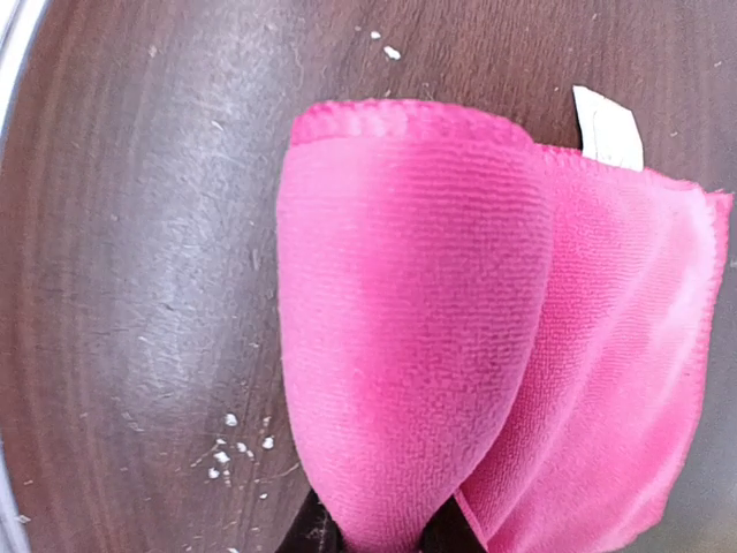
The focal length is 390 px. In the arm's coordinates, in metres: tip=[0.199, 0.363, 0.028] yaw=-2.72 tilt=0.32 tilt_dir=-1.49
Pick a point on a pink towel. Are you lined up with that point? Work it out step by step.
Pink towel: at (498, 296)
Going straight down, the gripper lands at: (373, 447)
Offset right in the image ≈ 0.017 m
Offset up in the image ≈ 0.054 m
Image right, in the arm's axes = (cos(yaw), sin(yaw)) = (cos(-2.72), sin(-2.72)) = (-0.912, -0.409)
Image up, in the arm's axes = (-sin(yaw), cos(yaw)) = (0.409, -0.912)
Move = offset right × image right + offset up × image up = 0.017 × (-0.912, -0.409) + 0.054 × (0.409, -0.912) = (0.007, -0.056) m
Goal = tip + move = (0.199, 0.363) + (0.007, -0.056) = (0.206, 0.307) m
Distance to move = √(0.007² + (-0.056)²) = 0.056 m
Lined up (within 0.02 m)? 0.056 ≥ 0.02, so no
